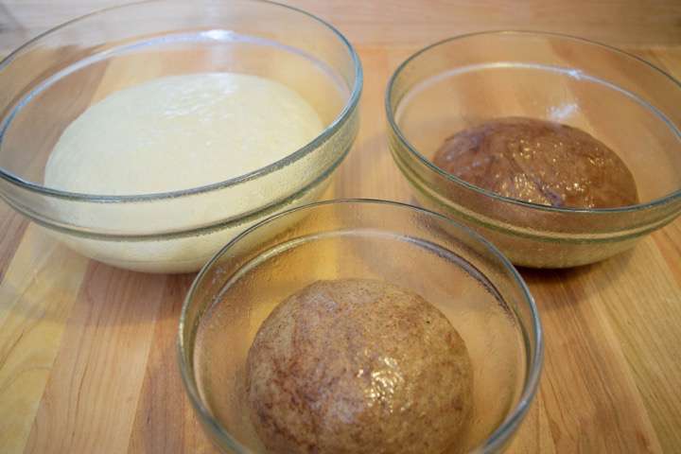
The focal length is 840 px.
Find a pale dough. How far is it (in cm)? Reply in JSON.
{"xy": [179, 160], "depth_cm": 54.4}
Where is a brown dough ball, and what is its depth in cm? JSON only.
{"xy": [539, 163], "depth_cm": 55.2}
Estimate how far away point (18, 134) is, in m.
0.594
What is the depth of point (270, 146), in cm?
55.7
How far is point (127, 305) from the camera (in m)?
0.546
